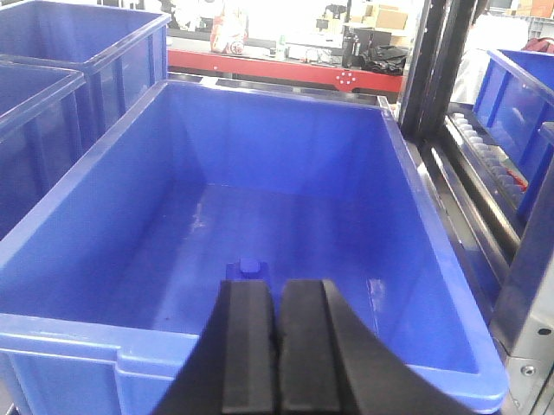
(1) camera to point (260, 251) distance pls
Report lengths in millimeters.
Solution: 587 millimeters or so.
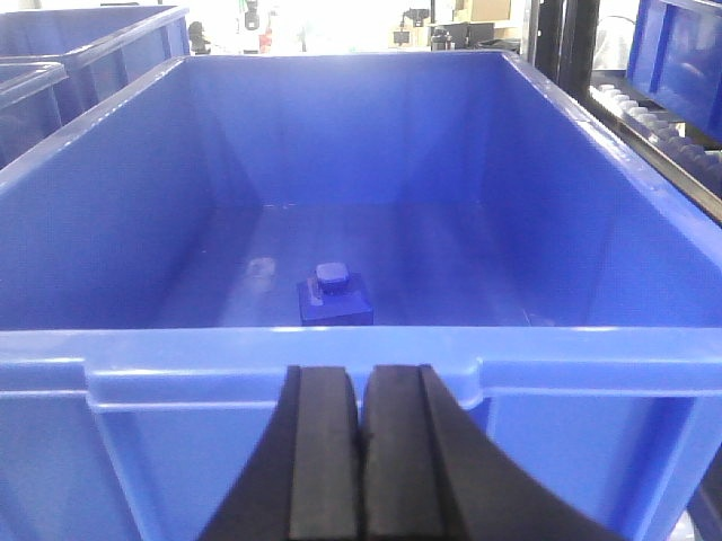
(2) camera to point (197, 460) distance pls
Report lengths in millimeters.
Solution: 202 millimeters or so.
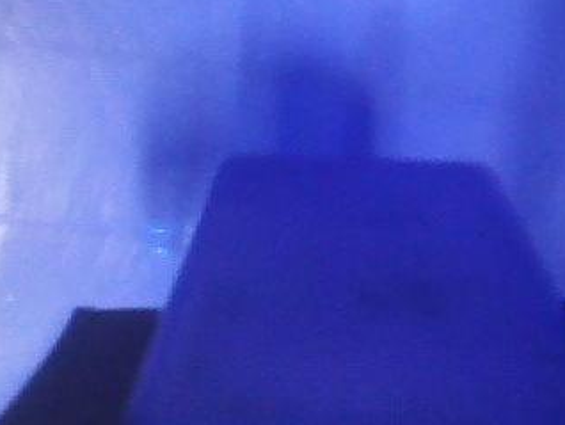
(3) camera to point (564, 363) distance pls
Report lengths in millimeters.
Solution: 81 millimeters or so.
